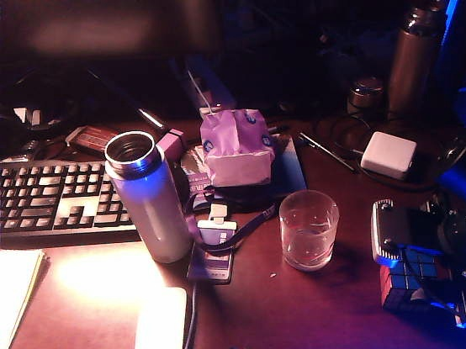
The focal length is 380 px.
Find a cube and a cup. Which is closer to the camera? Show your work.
Cube: at (401, 287), depth: about 45.4 cm
Cup: at (308, 230), depth: about 53.4 cm
Compare the depths: 45.4 < 53.4
Answer: cube
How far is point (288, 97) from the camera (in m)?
0.805
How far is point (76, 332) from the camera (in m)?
0.497
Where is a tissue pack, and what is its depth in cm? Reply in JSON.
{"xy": [237, 146], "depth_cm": 58.6}
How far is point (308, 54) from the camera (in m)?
0.863
